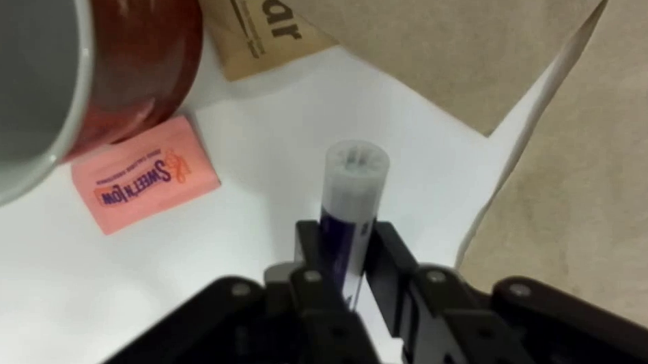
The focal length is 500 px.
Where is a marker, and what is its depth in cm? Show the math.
Position in the image: (358, 162)
Edge pixels: (321, 216), (371, 228)
Apparent size = √((371 - 321)² + (228 - 216)²) = 51 px
Physical size ≈ 1.6 cm
Depth = focal length · physical size / apparent size = 500 · 1.6 / 51 = 15.7 cm
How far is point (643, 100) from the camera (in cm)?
17.8
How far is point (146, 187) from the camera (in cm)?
21.3
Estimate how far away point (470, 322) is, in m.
0.101
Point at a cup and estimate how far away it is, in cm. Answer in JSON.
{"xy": [3, 58], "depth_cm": 18.7}
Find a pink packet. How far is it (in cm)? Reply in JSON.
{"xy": [136, 179], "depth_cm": 21.2}
